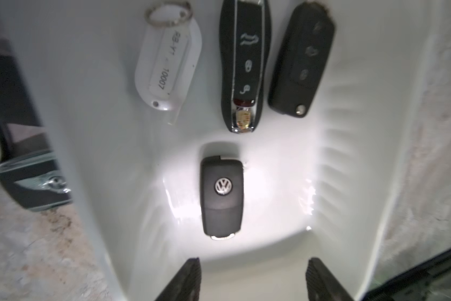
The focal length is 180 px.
If this image had been mistakenly mirrored left-to-right, on which side of the car key at (245, 20) would the white fob appear, left or right?
=> right
If the image is cropped to the columns between its left edge and the white fob's center, is the car key at (245, 20)'s center inside the crop?
=> no
